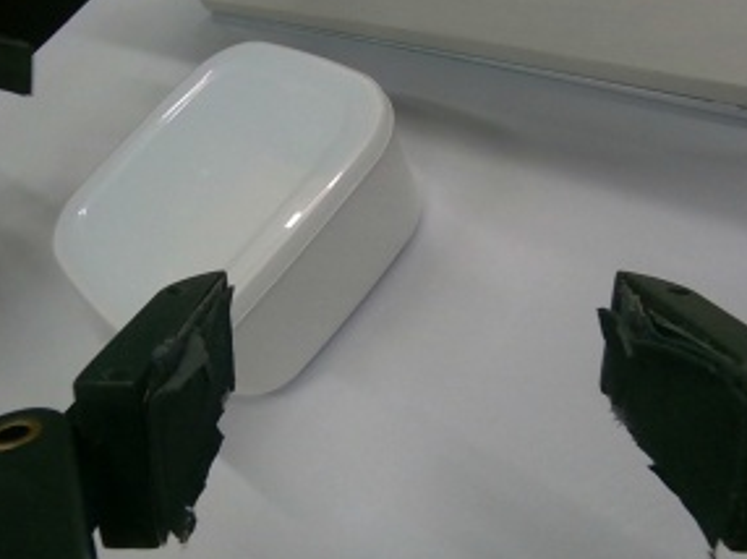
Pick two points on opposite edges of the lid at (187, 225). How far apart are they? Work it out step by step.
Actual size ~ 12.1 cm
Edges: (103, 315), (337, 65)
Size in pixels = sqrt((337 - 103)**2 + (315 - 65)**2) = 342 px
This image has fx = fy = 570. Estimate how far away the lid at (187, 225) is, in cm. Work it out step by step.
Distance = focal length * actual size / size in pixels = 570 * 12.1 / 342 = 20.2 cm
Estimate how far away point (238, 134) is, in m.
0.21
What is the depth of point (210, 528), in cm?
21.0
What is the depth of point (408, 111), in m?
0.28
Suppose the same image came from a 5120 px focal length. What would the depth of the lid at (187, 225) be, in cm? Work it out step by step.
Distance = focal length * actual size / size in pixels = 5120 * 12.1 / 342 = 181.1 cm
